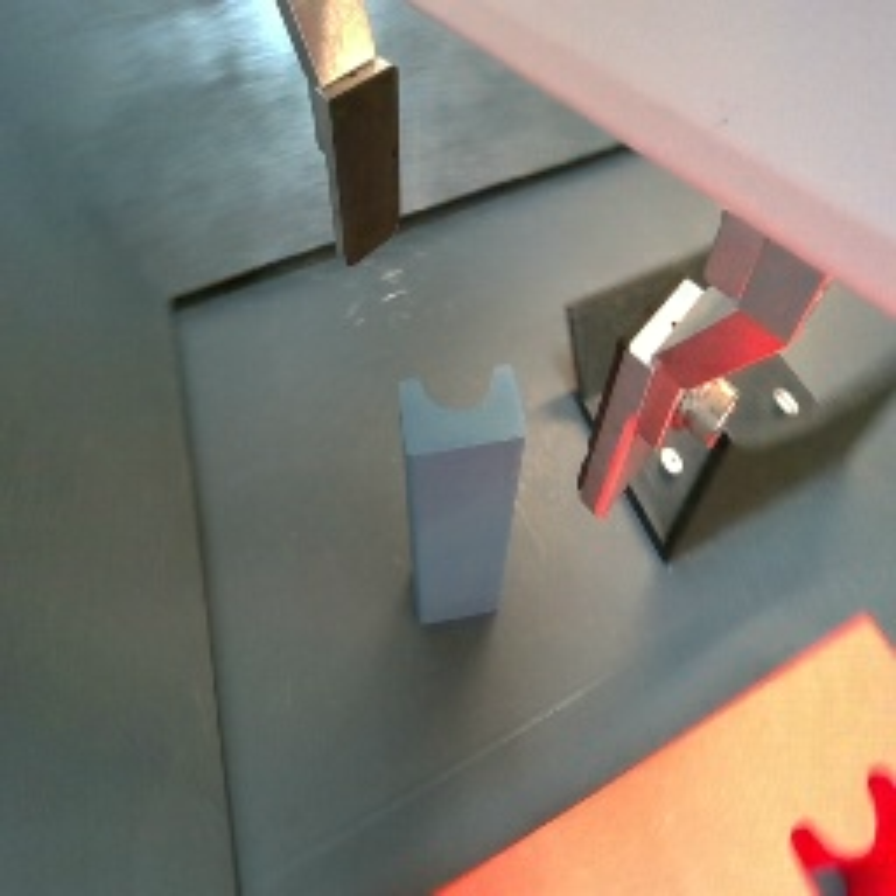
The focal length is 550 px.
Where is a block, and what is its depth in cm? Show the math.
Pixel: (463, 467)
Opposite edges: (406, 498), (515, 490)
Size in pixels = sqrt((515 - 406)**2 + (498 - 490)**2) = 109 px
Actual size ~ 3.8 cm
Distance = focal length * actual size / size in pixels = 550 * 3.8 / 109 = 19.2 cm
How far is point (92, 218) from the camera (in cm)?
31.4
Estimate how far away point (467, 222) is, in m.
0.376
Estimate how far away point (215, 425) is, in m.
0.301
